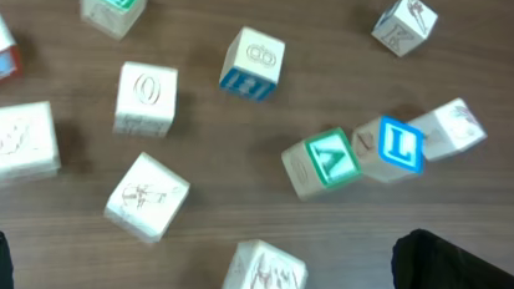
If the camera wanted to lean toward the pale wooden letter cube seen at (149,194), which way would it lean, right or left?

left

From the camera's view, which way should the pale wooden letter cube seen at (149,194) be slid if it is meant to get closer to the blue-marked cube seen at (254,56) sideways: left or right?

right

